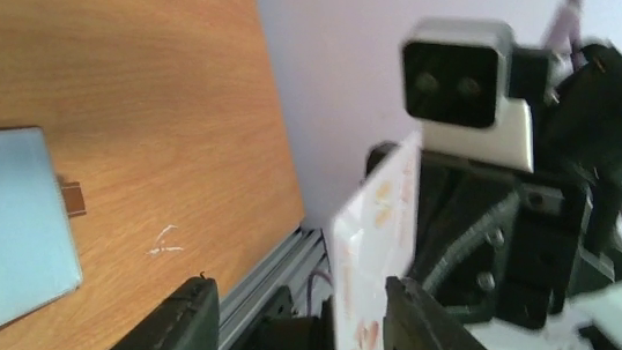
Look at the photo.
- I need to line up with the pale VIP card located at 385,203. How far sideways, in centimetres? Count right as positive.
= 2.3
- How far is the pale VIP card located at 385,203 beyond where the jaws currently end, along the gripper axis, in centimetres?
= 3.6
